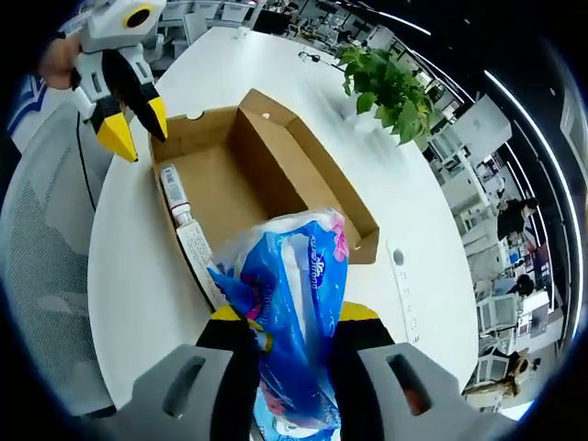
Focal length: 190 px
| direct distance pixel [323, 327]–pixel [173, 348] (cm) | 23 |
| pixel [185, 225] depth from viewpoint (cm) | 19 |
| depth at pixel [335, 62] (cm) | 105 |
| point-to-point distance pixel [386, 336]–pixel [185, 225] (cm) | 21 |
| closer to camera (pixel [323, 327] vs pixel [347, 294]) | pixel [323, 327] |
